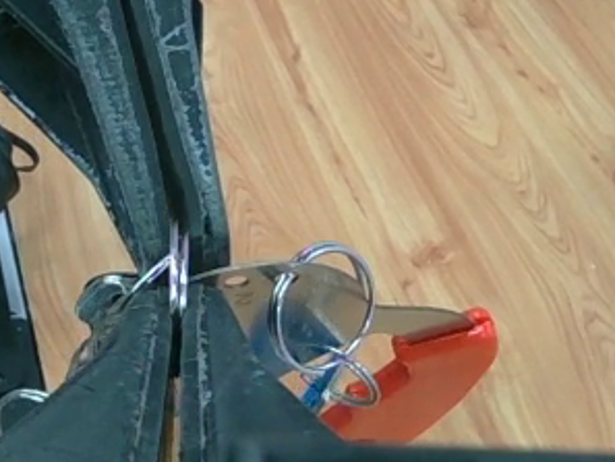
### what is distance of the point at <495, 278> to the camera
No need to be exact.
0.66 m

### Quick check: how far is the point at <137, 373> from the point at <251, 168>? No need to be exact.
0.58 m

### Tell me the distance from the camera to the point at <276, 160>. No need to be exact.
0.68 m

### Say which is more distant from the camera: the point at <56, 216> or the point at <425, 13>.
the point at <425, 13>

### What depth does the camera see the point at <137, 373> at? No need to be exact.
0.10 m

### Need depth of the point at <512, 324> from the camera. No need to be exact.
0.64 m

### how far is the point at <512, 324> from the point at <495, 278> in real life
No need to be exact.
0.04 m

